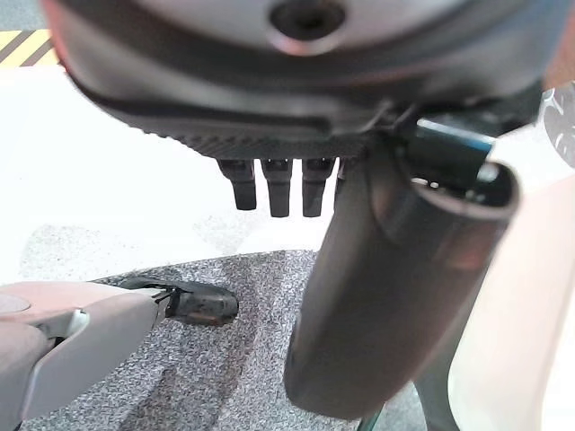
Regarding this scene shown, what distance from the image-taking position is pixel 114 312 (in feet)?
0.778

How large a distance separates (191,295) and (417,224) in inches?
19.13

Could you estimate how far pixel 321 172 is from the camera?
0.157m

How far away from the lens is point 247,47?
0.046 meters

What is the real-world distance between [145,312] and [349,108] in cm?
33.8

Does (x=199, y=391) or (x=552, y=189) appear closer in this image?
(x=552, y=189)

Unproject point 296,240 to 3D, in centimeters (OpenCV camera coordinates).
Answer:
(-0.9, 2.8, 58.2)

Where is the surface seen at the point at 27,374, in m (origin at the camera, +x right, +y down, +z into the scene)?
(-0.145, 0.078, 0.140)

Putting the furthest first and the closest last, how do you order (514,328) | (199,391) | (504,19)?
1. (199,391)
2. (514,328)
3. (504,19)

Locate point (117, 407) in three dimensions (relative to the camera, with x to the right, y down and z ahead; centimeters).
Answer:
(-30.1, 29.5, 44.2)

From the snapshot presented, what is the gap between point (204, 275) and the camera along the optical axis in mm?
516

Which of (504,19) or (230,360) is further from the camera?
(230,360)

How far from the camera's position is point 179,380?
470 mm

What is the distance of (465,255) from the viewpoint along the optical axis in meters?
0.052

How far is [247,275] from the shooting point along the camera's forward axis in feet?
1.754

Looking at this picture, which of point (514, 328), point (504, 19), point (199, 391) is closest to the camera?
point (504, 19)

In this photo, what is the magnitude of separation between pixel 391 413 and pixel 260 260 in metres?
0.411

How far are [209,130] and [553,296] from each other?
0.211 m

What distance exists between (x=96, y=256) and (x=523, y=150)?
116.7cm

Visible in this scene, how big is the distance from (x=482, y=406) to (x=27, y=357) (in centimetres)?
25.7

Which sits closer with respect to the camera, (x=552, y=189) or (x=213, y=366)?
(x=552, y=189)

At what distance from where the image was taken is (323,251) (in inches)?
2.65

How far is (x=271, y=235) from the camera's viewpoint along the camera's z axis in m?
0.569
